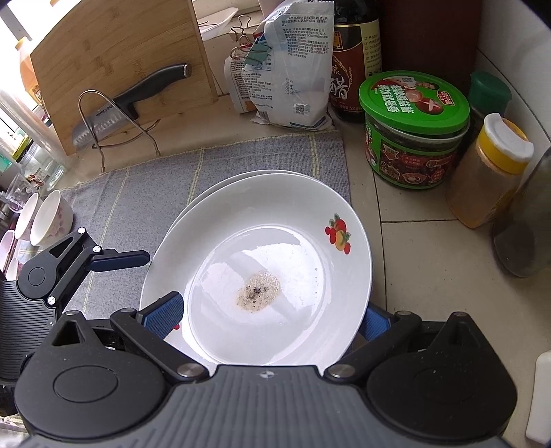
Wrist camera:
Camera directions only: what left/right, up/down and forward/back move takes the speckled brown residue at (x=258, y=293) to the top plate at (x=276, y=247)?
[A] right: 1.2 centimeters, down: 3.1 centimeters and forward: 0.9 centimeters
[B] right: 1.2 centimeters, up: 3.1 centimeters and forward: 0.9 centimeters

B

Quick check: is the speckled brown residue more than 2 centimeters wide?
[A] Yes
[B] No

A

